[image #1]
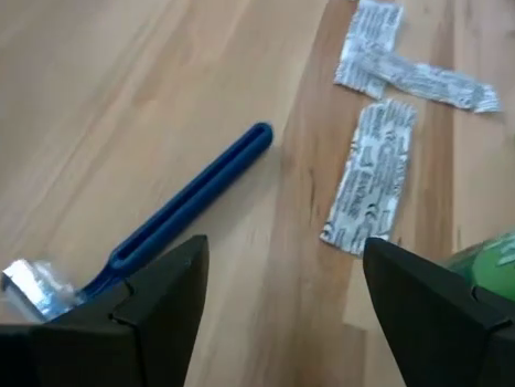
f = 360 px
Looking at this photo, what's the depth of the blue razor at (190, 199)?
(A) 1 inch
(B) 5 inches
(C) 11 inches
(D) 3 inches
B
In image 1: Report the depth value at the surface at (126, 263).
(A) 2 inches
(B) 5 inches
B
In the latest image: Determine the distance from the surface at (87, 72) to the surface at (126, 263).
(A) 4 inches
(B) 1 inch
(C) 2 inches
A
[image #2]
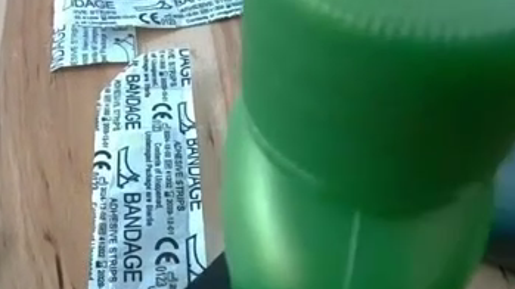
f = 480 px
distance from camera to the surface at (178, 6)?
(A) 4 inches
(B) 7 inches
B
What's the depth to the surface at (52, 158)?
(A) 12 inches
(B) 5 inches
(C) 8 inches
B
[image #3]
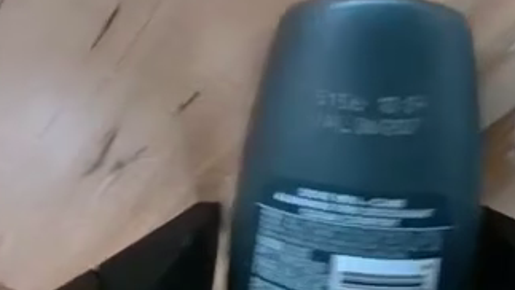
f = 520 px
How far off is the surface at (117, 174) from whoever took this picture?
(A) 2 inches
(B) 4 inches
B
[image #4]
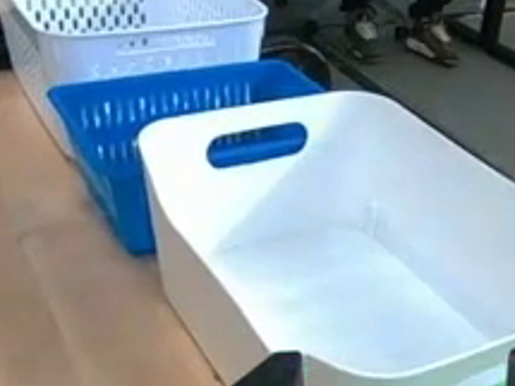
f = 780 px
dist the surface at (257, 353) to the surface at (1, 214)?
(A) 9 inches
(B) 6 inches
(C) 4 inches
A
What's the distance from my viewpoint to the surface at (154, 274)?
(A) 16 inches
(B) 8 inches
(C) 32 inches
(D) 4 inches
A
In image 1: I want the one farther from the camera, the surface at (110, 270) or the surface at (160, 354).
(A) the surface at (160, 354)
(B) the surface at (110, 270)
B
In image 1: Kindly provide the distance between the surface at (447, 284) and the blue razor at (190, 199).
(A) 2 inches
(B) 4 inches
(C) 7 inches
B
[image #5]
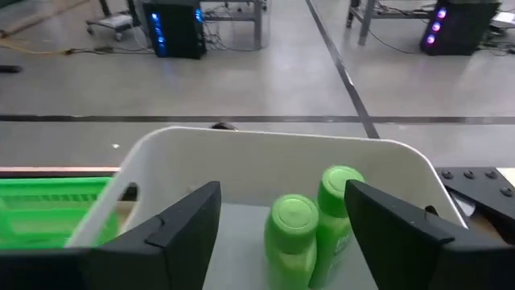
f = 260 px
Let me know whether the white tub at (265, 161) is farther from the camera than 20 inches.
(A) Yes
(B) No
B
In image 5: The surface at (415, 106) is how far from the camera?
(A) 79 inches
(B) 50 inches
A
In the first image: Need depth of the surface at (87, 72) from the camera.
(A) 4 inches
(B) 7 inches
B
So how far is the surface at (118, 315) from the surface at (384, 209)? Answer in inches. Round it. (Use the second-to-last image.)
6 inches.
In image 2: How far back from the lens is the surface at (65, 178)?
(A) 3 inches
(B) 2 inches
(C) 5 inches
C
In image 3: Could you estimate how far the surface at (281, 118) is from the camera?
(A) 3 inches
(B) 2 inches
A
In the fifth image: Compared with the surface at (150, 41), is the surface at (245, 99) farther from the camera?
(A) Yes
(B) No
B
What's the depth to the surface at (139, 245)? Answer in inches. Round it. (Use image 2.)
5 inches.
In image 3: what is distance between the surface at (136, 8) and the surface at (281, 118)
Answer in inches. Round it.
1 inch.
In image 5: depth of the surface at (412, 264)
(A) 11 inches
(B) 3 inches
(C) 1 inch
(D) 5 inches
B
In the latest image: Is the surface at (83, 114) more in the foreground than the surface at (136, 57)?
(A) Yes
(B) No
A
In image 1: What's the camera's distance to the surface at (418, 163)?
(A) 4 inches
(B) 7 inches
B
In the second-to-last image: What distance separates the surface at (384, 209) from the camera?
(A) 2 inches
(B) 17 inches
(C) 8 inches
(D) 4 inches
B
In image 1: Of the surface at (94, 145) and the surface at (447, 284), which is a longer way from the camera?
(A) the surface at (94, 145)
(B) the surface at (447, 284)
A
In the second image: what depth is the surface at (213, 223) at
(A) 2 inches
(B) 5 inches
B
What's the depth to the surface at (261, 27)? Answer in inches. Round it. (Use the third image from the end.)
3 inches.
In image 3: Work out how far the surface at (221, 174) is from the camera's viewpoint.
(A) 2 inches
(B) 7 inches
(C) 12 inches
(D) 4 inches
D
